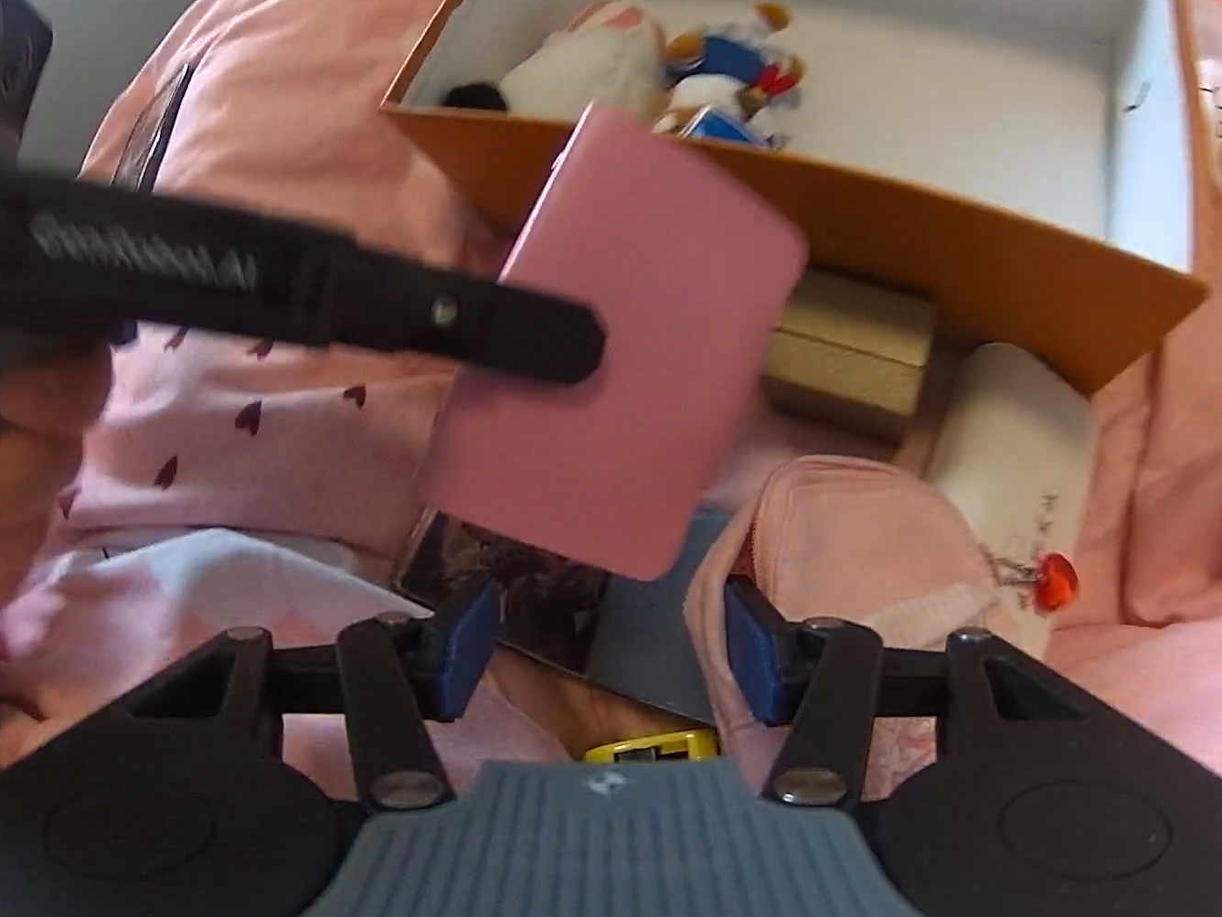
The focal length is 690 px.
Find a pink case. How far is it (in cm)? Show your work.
Location: (619, 352)
Edge pixels: (537, 546), (705, 159)
Apparent span = √((705 − 537)² + (546 − 159)²) = 422 px
True span ≈ 9.8 cm
Depth = focal length × true span ÷ apparent span = 690 × 9.8 ÷ 422 = 16.0 cm
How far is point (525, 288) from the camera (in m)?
0.131
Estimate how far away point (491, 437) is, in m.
0.146
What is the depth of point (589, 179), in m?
0.145
